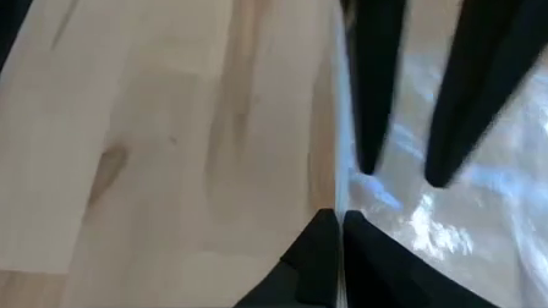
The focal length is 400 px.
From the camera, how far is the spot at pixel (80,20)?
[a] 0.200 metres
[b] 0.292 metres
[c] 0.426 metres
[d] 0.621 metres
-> a
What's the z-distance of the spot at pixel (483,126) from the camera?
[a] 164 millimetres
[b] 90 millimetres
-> b
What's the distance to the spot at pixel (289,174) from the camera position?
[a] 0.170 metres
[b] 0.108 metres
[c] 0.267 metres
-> a
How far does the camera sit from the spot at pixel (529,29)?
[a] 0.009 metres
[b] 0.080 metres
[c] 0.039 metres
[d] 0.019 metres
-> b
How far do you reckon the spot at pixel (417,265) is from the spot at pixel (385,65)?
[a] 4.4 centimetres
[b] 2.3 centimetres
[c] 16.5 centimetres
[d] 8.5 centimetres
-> a
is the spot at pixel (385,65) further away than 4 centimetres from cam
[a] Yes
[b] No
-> a
